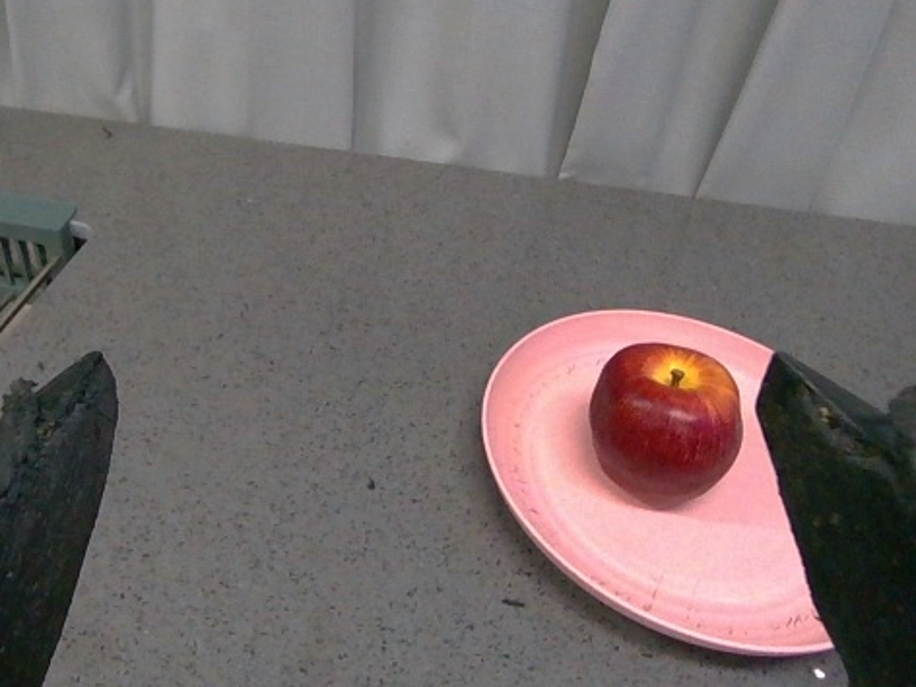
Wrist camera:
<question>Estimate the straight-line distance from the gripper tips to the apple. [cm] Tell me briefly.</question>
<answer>Estimated at 32.6 cm.</answer>
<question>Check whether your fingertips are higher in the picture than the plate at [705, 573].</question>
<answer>Yes.</answer>
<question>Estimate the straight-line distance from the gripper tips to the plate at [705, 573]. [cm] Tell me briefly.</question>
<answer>Estimated at 36.6 cm.</answer>
